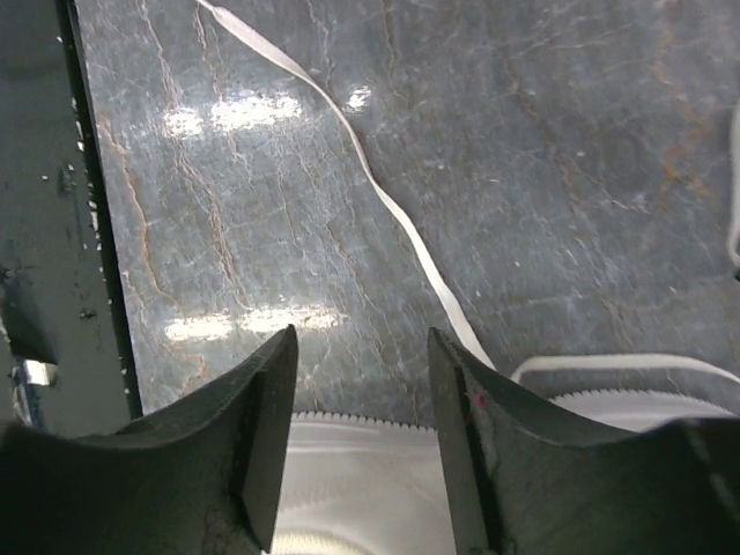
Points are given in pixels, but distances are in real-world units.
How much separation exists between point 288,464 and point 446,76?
0.660 feet

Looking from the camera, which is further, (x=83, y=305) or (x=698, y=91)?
(x=83, y=305)

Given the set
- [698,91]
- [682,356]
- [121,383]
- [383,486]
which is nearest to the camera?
[383,486]

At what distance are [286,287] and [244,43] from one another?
0.13 m

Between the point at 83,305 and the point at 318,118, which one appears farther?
the point at 83,305

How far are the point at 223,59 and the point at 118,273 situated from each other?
0.427 ft

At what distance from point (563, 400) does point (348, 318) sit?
0.405ft

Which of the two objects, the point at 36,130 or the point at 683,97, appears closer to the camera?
the point at 683,97

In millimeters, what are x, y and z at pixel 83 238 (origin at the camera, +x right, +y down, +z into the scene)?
(-158, -22, 249)

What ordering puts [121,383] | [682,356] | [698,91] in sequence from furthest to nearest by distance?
[121,383]
[682,356]
[698,91]

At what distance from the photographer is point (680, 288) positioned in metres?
0.23

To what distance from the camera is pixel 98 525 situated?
45 mm

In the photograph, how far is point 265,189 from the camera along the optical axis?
239mm

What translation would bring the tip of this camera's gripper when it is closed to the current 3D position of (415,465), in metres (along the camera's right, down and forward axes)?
(0.023, 0.061, 0.048)

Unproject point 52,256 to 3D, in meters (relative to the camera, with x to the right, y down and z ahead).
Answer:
(-0.177, -0.013, 0.251)

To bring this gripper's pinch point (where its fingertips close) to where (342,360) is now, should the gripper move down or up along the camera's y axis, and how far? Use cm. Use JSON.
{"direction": "down", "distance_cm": 2.5}

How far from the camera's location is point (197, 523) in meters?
0.06

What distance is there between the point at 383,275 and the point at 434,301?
3.1 centimetres

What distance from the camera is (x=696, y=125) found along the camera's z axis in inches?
8.73

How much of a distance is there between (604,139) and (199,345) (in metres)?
0.24

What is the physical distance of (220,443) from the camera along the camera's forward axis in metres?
0.07

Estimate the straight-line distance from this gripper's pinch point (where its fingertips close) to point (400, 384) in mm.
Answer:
111

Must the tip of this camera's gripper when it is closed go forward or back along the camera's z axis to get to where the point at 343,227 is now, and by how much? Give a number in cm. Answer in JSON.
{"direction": "forward", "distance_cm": 9.1}

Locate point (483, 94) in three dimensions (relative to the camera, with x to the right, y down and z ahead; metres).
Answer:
(0.058, -0.092, 0.226)

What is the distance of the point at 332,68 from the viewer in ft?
0.75

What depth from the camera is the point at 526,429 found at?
70mm

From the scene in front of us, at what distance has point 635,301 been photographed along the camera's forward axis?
0.24m
